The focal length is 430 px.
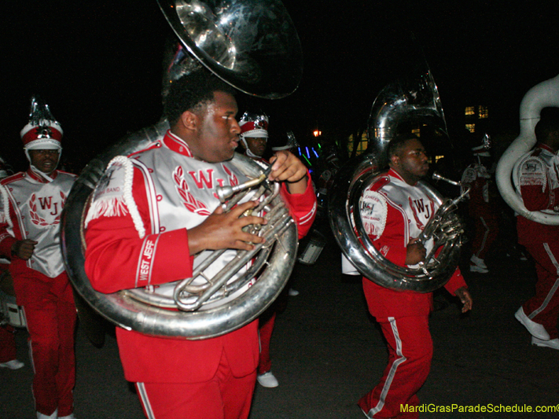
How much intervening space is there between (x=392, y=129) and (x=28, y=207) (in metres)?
2.88

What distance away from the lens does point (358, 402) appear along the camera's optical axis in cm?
329

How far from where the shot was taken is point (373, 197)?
295 centimetres

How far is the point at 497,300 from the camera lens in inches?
236

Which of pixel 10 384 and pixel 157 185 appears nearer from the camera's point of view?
pixel 157 185

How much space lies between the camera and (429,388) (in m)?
3.63

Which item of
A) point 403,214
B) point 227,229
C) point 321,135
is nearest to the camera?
point 227,229

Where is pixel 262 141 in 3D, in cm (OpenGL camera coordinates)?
(-18, 71, -450)

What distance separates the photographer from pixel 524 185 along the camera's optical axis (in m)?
4.37

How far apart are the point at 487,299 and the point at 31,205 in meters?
5.71

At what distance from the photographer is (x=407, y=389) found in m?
2.81

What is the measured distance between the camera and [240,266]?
162 centimetres

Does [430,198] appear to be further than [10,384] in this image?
No

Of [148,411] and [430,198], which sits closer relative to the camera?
[148,411]

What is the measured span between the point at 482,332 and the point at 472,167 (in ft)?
16.1

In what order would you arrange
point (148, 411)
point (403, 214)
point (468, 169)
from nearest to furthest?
point (148, 411), point (403, 214), point (468, 169)

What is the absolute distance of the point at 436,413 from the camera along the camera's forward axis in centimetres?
327

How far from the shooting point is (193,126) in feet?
5.94

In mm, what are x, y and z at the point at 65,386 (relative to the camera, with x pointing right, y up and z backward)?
(-1610, -1331, -3241)

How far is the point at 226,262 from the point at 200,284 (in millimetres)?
141

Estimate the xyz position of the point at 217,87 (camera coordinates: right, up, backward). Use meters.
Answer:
(-0.26, 0.51, -1.81)

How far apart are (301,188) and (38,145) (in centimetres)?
250

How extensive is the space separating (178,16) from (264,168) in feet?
2.56
